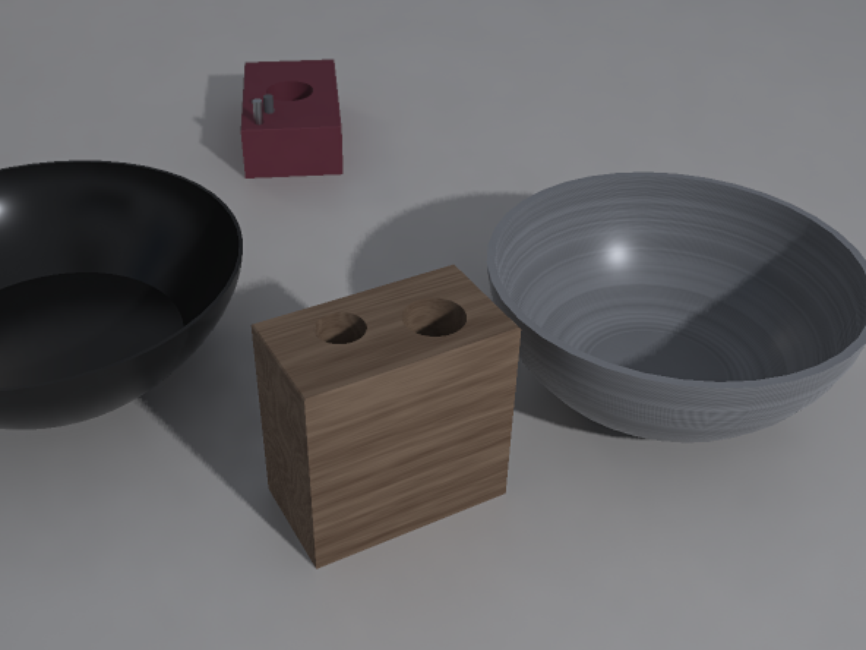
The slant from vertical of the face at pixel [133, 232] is 39 degrees.
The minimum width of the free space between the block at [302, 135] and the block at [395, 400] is 19 centimeters.
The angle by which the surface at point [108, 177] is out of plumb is 17 degrees.
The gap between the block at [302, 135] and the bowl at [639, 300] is 14 centimeters.
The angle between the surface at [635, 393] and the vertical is 10 degrees.
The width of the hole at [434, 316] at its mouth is 2 centimeters.
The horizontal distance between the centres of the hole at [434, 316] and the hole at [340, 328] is 3 centimeters.
